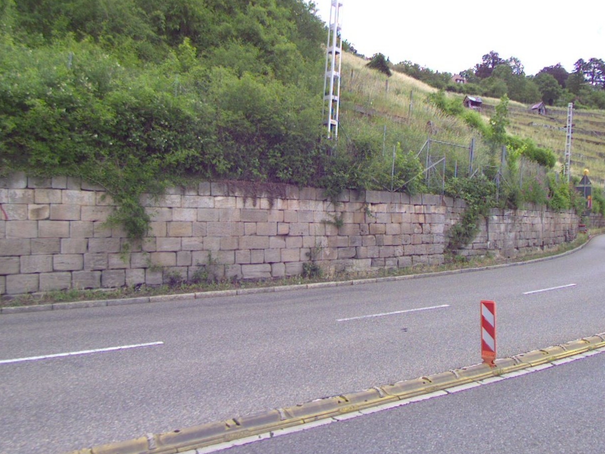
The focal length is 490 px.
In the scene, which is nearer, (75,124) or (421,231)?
(75,124)

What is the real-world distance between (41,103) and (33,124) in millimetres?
389

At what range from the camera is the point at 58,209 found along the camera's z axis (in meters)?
8.96

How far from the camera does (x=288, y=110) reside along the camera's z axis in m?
11.7

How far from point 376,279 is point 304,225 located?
2260mm

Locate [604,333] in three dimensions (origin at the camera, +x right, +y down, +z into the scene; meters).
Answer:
(4.05, 1.38, 6.74)

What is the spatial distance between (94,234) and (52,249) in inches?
30.4

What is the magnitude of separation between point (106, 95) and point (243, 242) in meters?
4.14

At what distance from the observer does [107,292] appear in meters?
9.21

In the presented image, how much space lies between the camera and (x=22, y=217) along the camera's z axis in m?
8.64

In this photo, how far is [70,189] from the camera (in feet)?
29.7

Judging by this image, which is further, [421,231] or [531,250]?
[531,250]

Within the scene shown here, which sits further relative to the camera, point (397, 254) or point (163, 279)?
point (397, 254)

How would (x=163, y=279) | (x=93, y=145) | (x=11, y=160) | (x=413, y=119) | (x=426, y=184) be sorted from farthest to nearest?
(x=413, y=119) > (x=426, y=184) > (x=163, y=279) > (x=93, y=145) > (x=11, y=160)

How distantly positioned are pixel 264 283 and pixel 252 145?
3.08 metres

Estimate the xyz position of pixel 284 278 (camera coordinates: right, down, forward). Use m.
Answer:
(-0.43, 1.15, 11.49)

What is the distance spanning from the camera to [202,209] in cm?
1060

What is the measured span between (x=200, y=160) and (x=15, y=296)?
14.9 feet

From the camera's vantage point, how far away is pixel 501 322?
7.66 m

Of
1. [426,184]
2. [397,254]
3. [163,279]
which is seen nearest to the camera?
[163,279]

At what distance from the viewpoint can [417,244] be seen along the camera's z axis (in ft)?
49.5

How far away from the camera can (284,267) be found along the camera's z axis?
38.9 feet

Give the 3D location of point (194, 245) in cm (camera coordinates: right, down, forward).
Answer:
(-232, 39, 1050)
